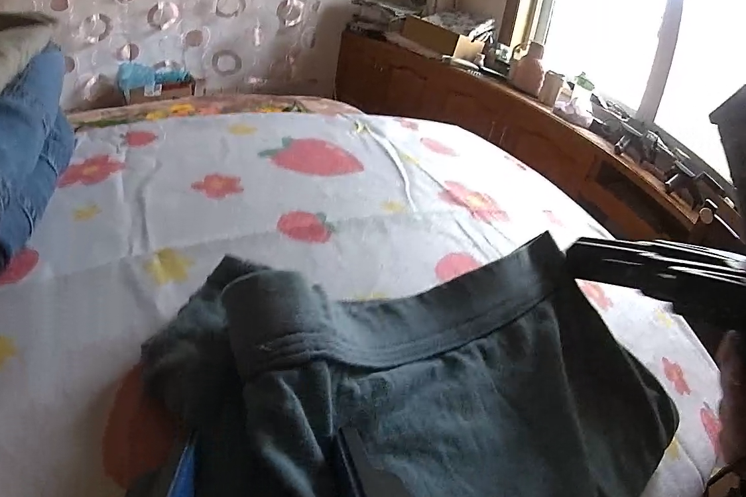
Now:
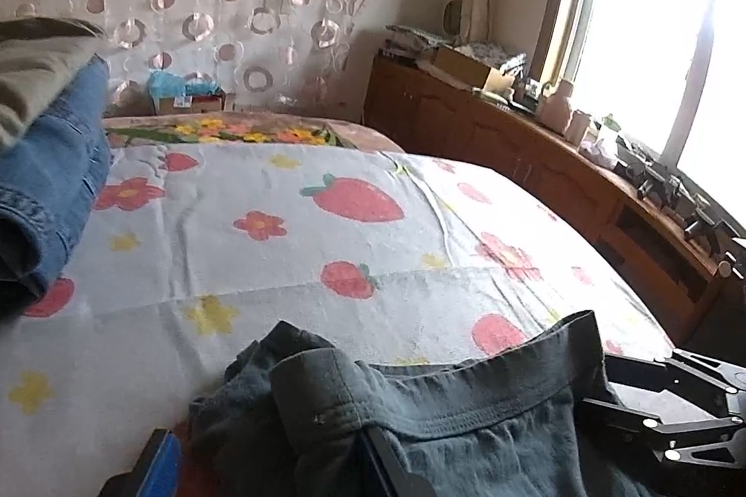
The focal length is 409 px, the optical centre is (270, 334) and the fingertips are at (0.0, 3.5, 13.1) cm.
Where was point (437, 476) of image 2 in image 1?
[398, 400]
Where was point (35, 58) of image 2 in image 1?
out of view
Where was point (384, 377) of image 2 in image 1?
[339, 306]
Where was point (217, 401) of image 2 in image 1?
[164, 334]
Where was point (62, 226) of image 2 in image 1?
[23, 197]
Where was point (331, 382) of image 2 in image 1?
[281, 308]
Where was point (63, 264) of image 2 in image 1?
[27, 235]
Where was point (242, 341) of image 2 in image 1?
[196, 285]
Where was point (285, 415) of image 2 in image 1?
[227, 337]
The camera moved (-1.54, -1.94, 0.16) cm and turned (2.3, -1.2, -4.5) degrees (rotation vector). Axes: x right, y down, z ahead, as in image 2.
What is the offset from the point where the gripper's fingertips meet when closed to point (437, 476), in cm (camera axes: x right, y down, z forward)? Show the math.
Match in image 1: (398, 400)
Lens distortion: too large to triangulate
Depth: about 13.2 cm
Right of the camera: about 6.0 cm
Down from the camera: about 5.1 cm
From the fingertips = (right, down, depth) - fingertips = (6.0, 5.1, 13.2) - (0.0, 3.5, 13.1) = (6.0, 1.6, 0.1) cm
Would the fingertips close on that exact spot? no
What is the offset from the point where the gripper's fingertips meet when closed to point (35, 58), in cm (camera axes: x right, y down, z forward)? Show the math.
Match in image 1: out of view, so can't triangulate
Depth: about 14.4 cm
Right of the camera: about -11.8 cm
Down from the camera: about -13.9 cm
From the fingertips = (right, down, depth) - fingertips = (-11.8, -13.9, 14.4) - (0.0, 3.5, 13.1) = (-11.8, -17.4, 1.3) cm
Would the fingertips close on that exact spot? no
